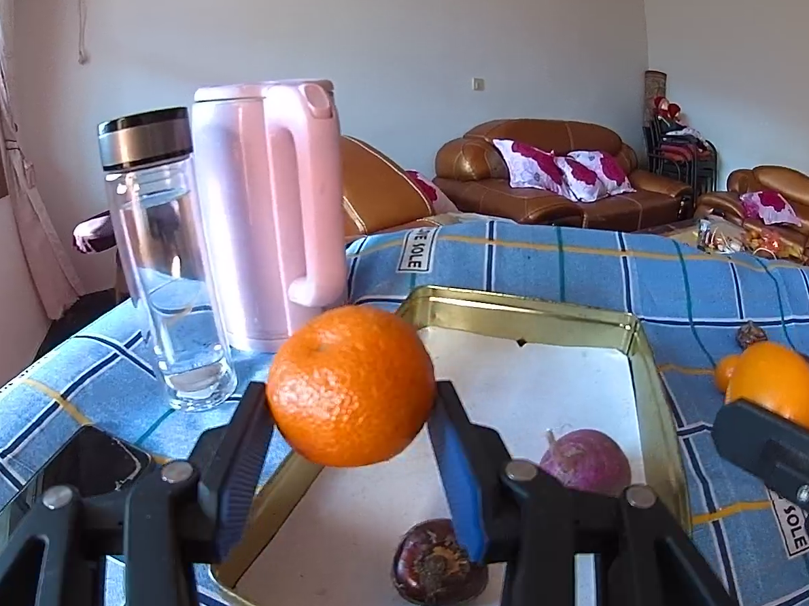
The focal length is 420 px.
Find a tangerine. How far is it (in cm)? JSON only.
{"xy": [352, 388], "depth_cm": 9.8}
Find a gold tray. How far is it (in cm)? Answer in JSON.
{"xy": [431, 308], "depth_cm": 35.6}
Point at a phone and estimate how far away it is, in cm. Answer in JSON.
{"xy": [95, 462], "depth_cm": 22.3}
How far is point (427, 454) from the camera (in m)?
0.237
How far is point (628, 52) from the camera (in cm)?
299.2
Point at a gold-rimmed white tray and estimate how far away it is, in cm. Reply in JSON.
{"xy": [529, 367], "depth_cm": 30.4}
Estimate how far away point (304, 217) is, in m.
0.270
